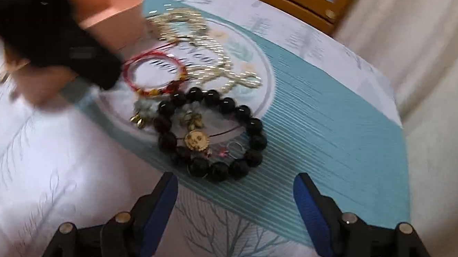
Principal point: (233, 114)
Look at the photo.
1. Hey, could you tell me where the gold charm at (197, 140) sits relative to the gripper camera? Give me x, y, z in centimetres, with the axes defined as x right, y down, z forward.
(-3.0, 1.6, 16.3)
